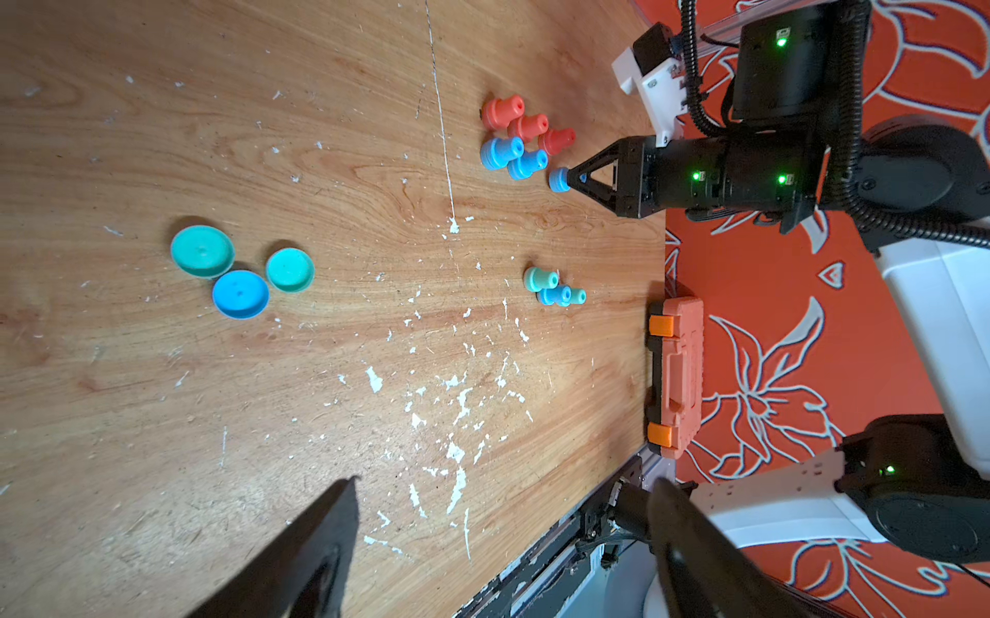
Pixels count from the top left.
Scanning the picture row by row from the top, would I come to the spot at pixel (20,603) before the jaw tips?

No.

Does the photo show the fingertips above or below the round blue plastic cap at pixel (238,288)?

In the photo, the fingertips are below the round blue plastic cap at pixel (238,288).

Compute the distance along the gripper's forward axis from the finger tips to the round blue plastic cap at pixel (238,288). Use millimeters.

About 120 millimeters along the axis.

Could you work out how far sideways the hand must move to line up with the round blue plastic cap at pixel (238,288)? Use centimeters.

It's 15.2 centimeters to the left.

